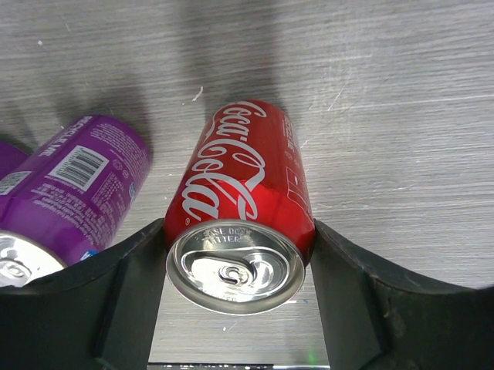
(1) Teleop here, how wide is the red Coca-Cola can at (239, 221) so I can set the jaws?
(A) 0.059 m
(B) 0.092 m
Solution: (A) 0.059 m
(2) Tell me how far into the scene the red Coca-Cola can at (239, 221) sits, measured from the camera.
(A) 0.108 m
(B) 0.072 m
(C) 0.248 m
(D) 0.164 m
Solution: (A) 0.108 m
